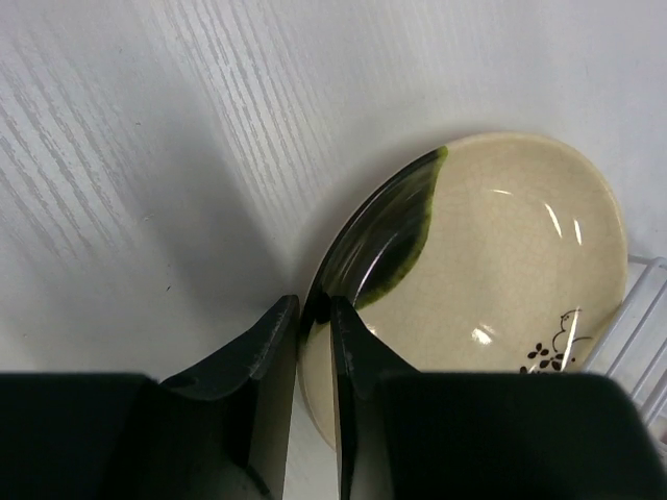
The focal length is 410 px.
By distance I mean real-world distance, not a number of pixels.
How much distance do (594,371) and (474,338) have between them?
0.089 meters

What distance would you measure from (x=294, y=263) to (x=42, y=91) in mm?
84

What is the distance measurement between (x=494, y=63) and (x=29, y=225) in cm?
15.5

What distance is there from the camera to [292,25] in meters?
0.117

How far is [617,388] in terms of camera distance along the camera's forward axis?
3.4 cm

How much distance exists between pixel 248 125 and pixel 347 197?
40mm

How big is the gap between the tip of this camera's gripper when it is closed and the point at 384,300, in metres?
0.026

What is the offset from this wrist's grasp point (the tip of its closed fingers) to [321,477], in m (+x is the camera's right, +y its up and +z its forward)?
(0.002, -0.075, 0.019)

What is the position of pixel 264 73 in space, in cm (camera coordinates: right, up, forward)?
(-1.9, 5.4, 11.9)

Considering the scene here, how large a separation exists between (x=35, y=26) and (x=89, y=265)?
0.204 feet

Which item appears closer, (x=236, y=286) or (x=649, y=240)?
(x=236, y=286)

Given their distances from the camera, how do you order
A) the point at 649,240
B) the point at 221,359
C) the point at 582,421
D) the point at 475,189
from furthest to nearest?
the point at 649,240, the point at 475,189, the point at 221,359, the point at 582,421

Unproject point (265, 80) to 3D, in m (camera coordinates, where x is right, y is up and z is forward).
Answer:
(-0.019, 0.052, 0.119)

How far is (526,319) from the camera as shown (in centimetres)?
17.9

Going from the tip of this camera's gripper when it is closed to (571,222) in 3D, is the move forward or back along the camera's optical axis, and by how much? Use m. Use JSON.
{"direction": "forward", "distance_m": 0.021}

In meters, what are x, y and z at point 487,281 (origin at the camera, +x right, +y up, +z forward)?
(0.064, -0.010, 0.166)

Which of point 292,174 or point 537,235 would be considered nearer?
point 292,174

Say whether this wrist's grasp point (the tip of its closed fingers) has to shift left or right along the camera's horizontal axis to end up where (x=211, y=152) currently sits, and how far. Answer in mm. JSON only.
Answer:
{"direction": "left", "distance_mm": 30}

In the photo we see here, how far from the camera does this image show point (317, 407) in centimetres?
15.5

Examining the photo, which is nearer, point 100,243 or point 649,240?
point 100,243

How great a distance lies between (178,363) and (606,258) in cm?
18.3

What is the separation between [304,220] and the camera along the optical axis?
0.136 meters

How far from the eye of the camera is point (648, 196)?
0.615 feet

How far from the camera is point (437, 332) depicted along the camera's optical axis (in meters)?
0.165

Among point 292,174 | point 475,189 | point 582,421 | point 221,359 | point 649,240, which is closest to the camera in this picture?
point 582,421

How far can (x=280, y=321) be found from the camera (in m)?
0.114

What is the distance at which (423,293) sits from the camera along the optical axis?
15.7 cm
